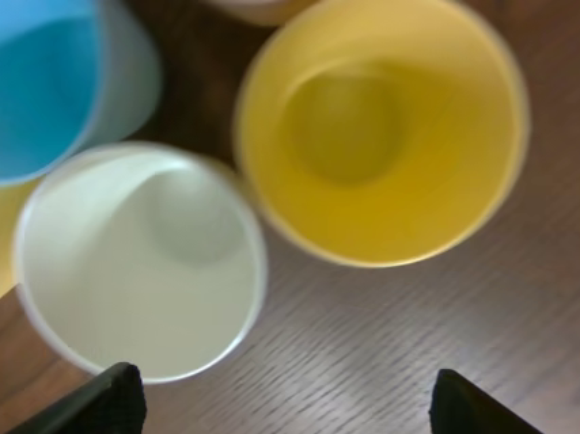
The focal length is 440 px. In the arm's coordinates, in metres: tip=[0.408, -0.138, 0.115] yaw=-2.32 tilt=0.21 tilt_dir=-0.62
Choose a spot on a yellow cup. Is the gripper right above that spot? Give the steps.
Yellow cup: pixel (383, 130)
Going straight down, the gripper lands at: (289, 257)
Offset right in the image ≈ 0.042 m
Offset up in the image ≈ 0.061 m
Image right, in the arm's axes = (cos(yaw), sin(yaw)) = (cos(-2.32), sin(-2.32)) = (-0.681, -0.732)
Image up, in the arm's axes = (-sin(yaw), cos(yaw)) = (0.732, -0.681)
Move = offset right × image right + offset up × image up = 0.042 × (-0.681, -0.732) + 0.061 × (0.732, -0.681) = (0.016, -0.072) m
Target = tip + move = (0.408, -0.138) + (0.016, -0.072) = (0.424, -0.210) m
Distance to move = √(0.016² + (-0.072)²) = 0.074 m
Lined up (within 0.02 m)? 0.074 ≥ 0.02, so no
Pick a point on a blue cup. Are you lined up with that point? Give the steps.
Blue cup: pixel (0, 83)
Going straight down, the gripper lands at: (289, 257)
Offset right in the image ≈ -0.108 m
Offset up in the image ≈ 0.077 m
Image right, in the arm's axes = (cos(yaw), sin(yaw)) = (cos(-2.32), sin(-2.32)) = (-0.681, -0.732)
Image up, in the arm's axes = (-sin(yaw), cos(yaw)) = (0.732, -0.681)
Move = offset right × image right + offset up × image up = -0.108 × (-0.681, -0.732) + 0.077 × (0.732, -0.681) = (0.130, 0.027) m
Target = tip + move = (0.408, -0.138) + (0.130, 0.027) = (0.538, -0.111) m
Distance to move = √(0.130² + 0.027²) = 0.133 m
Lined up (within 0.02 m)? 0.133 ≥ 0.02, so no
